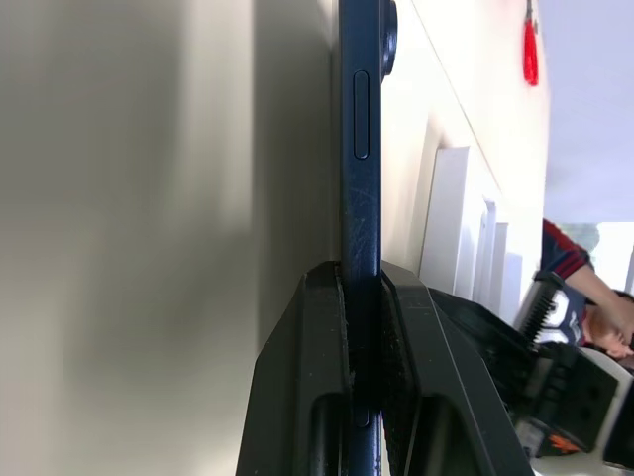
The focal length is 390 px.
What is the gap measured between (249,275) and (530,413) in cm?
15.6

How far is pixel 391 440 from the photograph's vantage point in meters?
0.070

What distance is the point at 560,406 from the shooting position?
18.2 centimetres

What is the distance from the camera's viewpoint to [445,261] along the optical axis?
0.744 feet

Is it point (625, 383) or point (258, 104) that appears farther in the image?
point (625, 383)

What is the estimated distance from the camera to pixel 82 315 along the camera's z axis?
84 mm

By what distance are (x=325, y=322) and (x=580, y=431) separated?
18.0cm

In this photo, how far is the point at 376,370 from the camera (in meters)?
0.081

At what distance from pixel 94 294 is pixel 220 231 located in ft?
0.117

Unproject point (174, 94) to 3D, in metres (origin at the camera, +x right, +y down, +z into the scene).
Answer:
(-0.036, -0.037, 0.099)

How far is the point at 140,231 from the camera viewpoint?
3.62 inches

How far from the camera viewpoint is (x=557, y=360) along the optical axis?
0.187 meters

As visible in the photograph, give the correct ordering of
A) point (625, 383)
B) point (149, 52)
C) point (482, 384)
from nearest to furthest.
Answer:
point (482, 384), point (149, 52), point (625, 383)

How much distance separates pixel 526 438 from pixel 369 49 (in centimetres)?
18.7

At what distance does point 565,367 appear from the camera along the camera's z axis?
185 mm

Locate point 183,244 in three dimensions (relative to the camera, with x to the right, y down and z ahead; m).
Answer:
(-0.034, 0.001, 0.101)

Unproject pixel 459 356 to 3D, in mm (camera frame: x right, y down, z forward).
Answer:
(24, 20, 65)

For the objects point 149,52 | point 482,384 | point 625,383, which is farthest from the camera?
point 625,383

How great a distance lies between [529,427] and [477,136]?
248mm

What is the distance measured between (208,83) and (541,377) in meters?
0.194

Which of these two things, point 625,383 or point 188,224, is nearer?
point 188,224

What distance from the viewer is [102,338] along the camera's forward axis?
0.087 meters

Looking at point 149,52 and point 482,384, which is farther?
point 149,52
